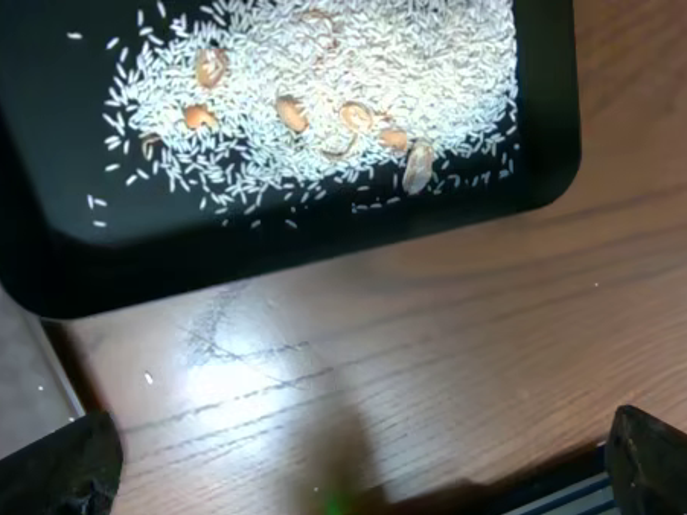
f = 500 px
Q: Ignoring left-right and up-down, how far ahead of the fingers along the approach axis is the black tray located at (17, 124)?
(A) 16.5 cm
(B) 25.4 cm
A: (A)
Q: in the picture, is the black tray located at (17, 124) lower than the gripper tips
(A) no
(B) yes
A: (A)
